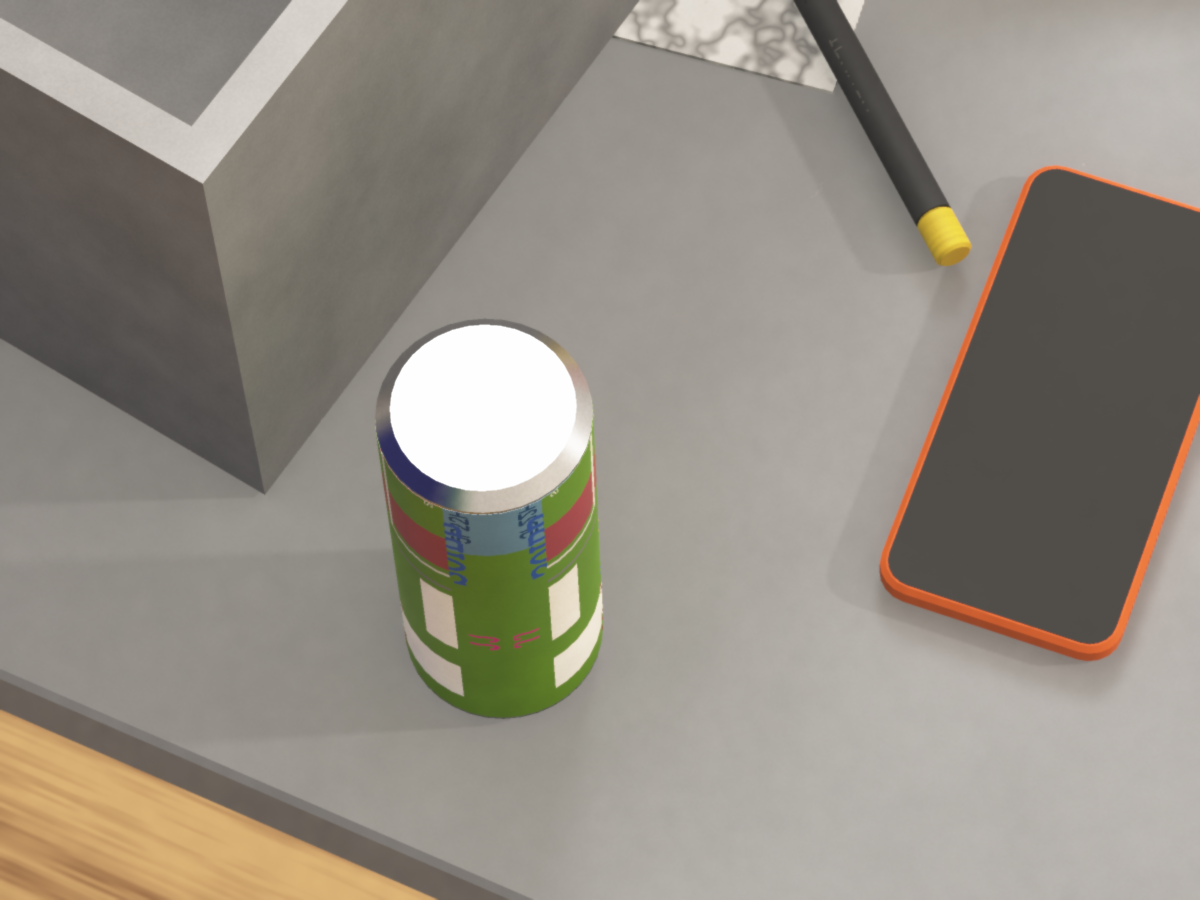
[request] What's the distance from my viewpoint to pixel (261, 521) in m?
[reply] 1.21
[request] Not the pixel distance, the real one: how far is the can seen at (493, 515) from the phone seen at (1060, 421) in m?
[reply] 0.21
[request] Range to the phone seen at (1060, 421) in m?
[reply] 1.21
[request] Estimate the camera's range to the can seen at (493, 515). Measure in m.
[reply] 1.07
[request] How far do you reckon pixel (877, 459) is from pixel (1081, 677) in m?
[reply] 0.08
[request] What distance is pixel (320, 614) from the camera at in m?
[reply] 1.20
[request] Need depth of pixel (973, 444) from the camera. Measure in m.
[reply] 1.21
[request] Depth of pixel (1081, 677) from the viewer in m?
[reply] 1.19
